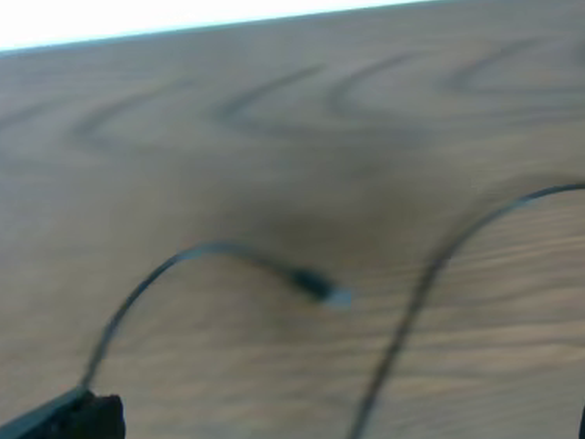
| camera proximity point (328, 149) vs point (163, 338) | point (163, 338) |
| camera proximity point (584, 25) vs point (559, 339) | point (559, 339) |
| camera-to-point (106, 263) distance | 376mm |
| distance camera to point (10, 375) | 344mm |
